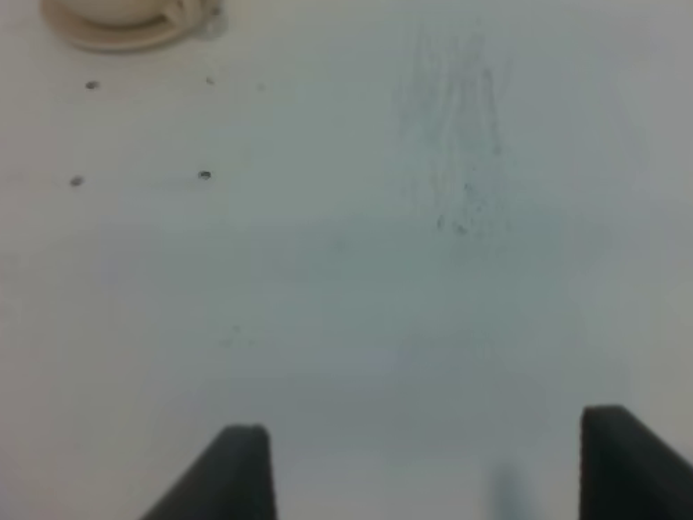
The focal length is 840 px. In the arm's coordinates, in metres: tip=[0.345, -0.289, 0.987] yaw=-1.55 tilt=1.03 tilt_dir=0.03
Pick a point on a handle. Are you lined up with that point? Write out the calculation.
Handle: at (185, 11)
Where the gripper would land if lowered straight down: below the picture
Error right in the picture ≈ -0.112 m
Error up in the picture ≈ 0.358 m
Picture right, in the arm's axes = (cos(yaw), sin(yaw)) = (cos(-1.55), sin(-1.55)) = (0.021, -1.000)
Picture up, in the arm's axes = (-sin(yaw), cos(yaw)) = (1.000, 0.021)
Move = error right * picture right + error up * picture up = -0.112 * (0.021, -1.000) + 0.358 * (1.000, 0.021) = (0.356, 0.120) m
New position = tip + move = (0.345, -0.289) + (0.356, 0.120) = (0.701, -0.169) m
Distance to move = sqrt(0.356^2 + 0.120^2) = 0.376 m
Lined up (within 0.02 m)? 0.376 >= 0.02, so no
